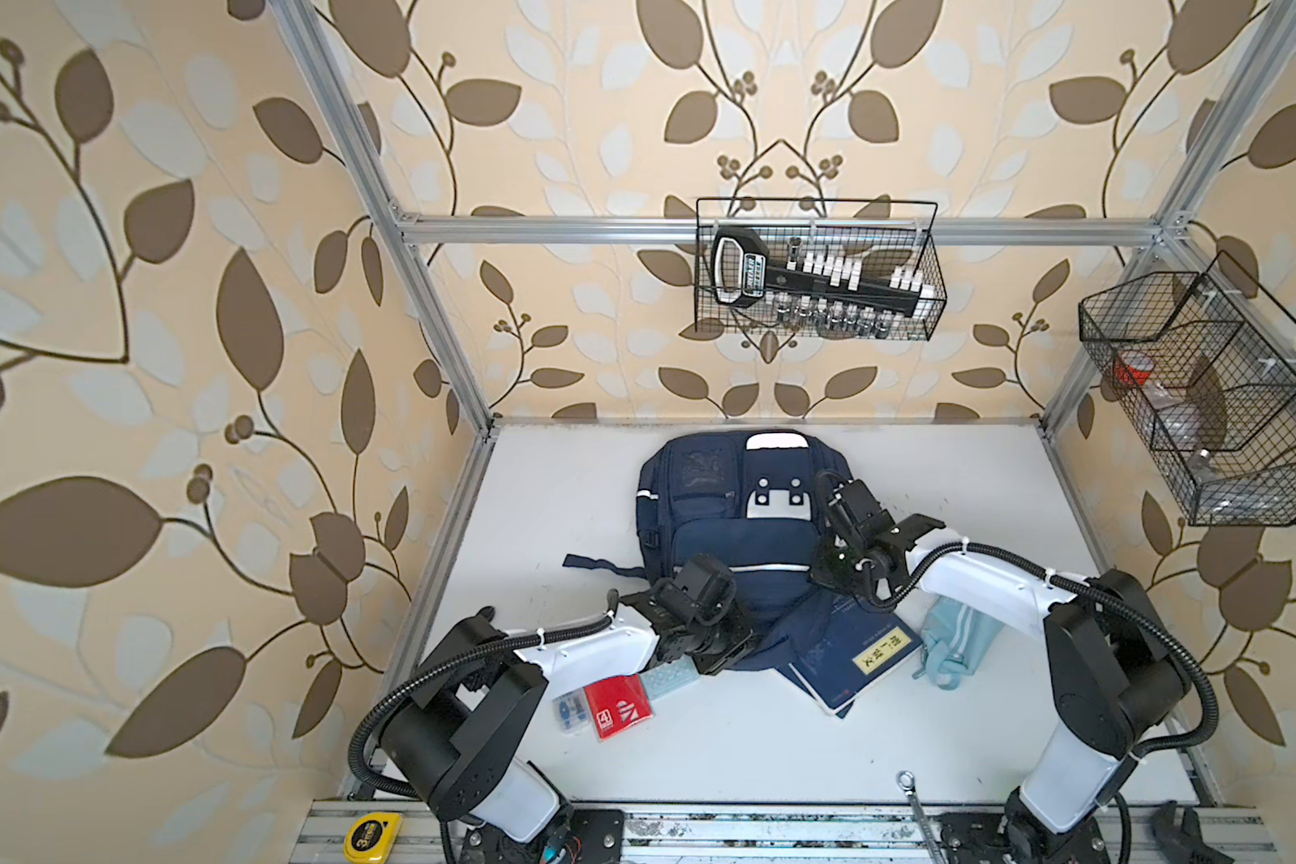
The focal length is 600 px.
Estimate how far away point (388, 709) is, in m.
0.417
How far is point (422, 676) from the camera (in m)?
0.424
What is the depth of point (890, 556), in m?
0.671
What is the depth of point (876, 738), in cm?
86.7
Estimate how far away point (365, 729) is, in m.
0.416
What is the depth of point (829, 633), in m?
0.913
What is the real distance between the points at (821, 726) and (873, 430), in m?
0.610
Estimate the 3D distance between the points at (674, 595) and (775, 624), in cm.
21.1
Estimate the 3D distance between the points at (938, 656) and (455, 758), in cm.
65.9
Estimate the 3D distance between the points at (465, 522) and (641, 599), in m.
0.575
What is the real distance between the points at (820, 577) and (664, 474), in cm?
37.3
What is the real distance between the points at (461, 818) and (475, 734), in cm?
7.3
